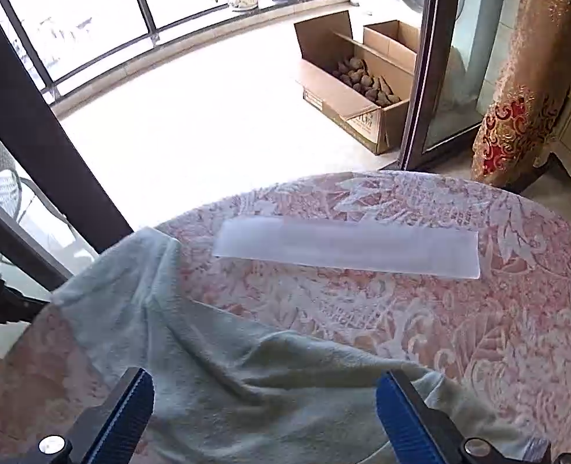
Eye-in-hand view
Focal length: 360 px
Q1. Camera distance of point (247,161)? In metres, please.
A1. 1.31 metres from the camera.

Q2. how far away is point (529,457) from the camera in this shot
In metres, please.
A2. Roughly 0.15 metres.

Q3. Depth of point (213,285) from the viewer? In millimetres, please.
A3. It's roughly 246 millimetres from the lens.

